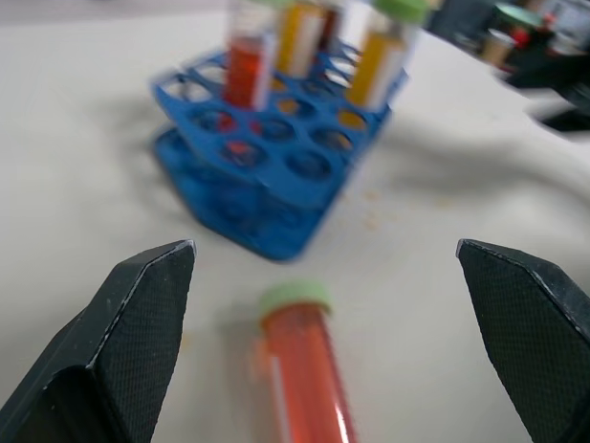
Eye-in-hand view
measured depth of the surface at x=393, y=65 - 27.7 cm
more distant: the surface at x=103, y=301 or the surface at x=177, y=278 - The surface at x=177, y=278
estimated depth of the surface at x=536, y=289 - 7.1 cm
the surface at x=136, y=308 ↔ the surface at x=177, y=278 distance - 2.3 cm
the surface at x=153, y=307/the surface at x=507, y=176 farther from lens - The surface at x=507, y=176
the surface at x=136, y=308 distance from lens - 6.8 cm
